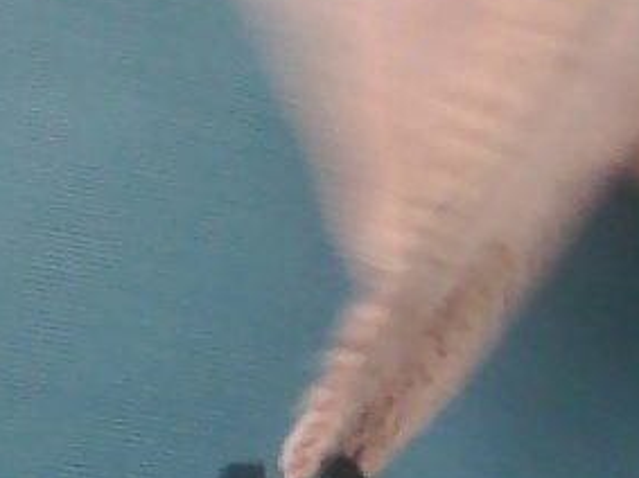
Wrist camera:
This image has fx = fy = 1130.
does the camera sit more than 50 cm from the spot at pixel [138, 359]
nope
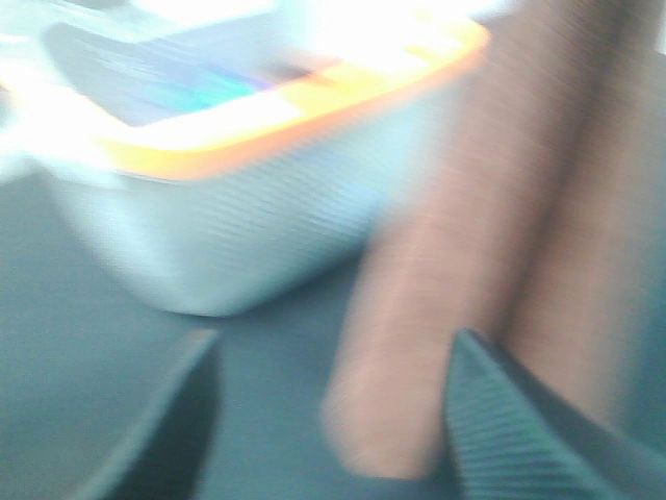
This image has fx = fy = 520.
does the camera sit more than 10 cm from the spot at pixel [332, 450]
yep
